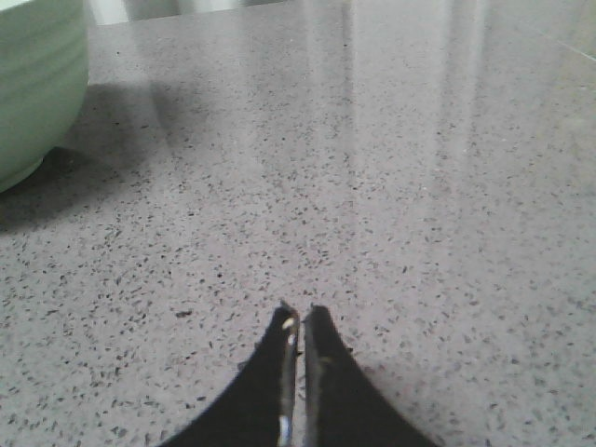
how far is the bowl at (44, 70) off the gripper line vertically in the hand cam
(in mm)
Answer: up 58 millimeters
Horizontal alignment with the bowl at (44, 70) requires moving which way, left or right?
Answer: left
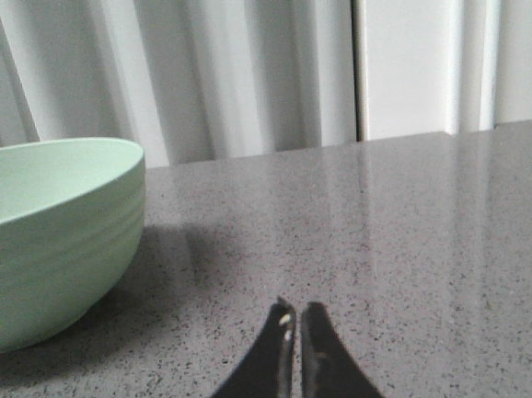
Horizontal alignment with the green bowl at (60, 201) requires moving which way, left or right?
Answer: left
